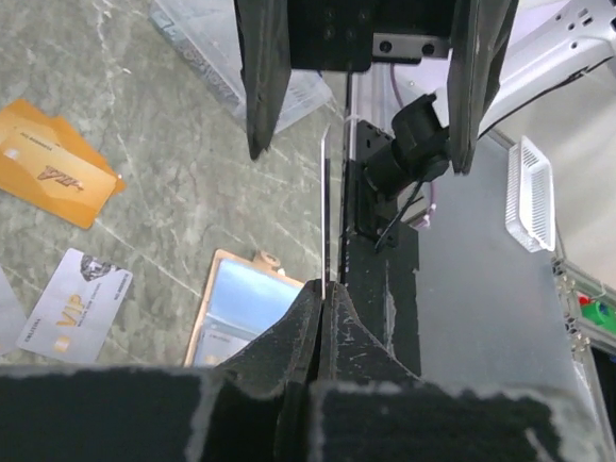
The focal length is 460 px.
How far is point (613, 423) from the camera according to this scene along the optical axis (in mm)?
779

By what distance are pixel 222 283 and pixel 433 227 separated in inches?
14.57

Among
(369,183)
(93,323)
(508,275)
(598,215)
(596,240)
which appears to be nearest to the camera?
(93,323)

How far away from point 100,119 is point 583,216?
1652mm

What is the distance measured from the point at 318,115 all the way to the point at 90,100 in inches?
11.58

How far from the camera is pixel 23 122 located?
1.348 ft

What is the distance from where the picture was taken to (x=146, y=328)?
39.4 cm

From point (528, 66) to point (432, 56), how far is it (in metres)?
0.31

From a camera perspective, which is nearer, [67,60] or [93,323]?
[93,323]

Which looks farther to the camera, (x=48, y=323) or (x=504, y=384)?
(x=504, y=384)

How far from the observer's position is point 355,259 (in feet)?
1.84

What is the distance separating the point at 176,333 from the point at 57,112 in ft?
0.74

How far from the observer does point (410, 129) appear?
21.37 inches

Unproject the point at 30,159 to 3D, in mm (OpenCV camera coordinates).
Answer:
(-229, -59, 399)

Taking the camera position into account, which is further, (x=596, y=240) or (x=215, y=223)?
(x=596, y=240)

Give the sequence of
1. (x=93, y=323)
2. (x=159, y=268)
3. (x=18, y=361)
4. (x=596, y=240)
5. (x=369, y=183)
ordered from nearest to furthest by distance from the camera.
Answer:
(x=18, y=361) → (x=93, y=323) → (x=159, y=268) → (x=369, y=183) → (x=596, y=240)

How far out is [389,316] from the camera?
55.1 cm

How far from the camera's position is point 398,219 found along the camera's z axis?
0.61m

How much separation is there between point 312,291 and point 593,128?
1.34 metres

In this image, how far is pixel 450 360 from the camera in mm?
584

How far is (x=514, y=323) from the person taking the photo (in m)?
0.70

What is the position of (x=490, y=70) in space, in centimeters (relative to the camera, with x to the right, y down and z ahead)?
(6.7, -5.9, 16.3)

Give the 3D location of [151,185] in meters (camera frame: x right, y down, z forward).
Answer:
(-0.149, -0.043, 0.455)
